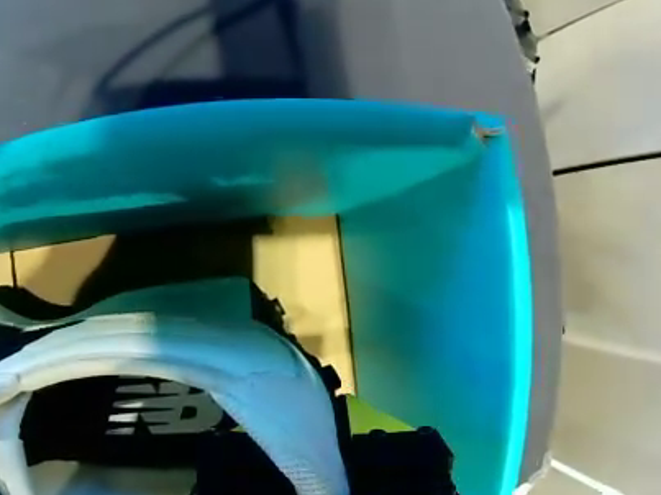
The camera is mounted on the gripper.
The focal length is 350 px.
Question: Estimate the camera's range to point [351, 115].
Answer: 0.073 meters

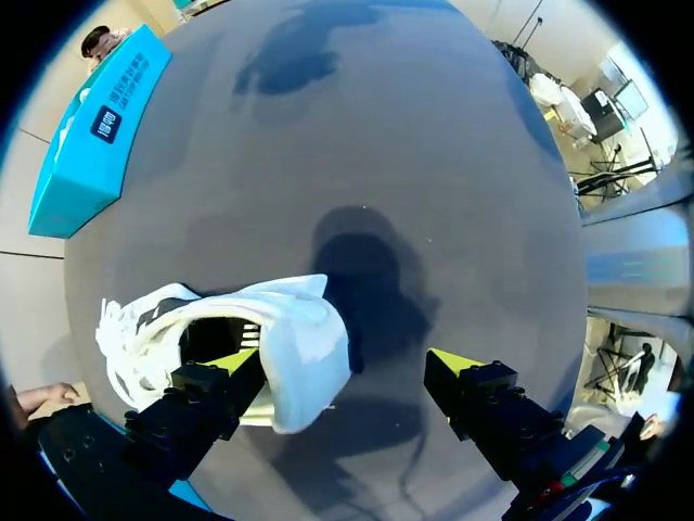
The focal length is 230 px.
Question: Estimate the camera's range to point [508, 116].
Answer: 0.191 meters

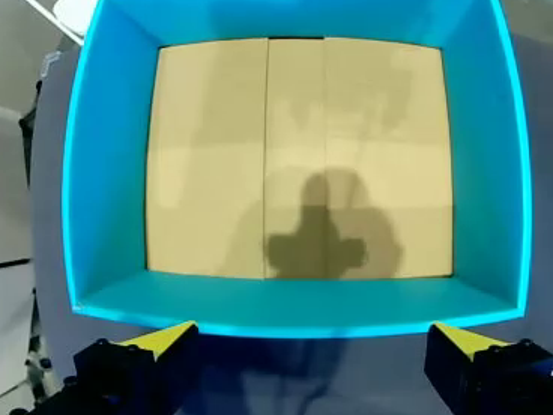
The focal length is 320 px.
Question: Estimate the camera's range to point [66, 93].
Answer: 0.384 meters

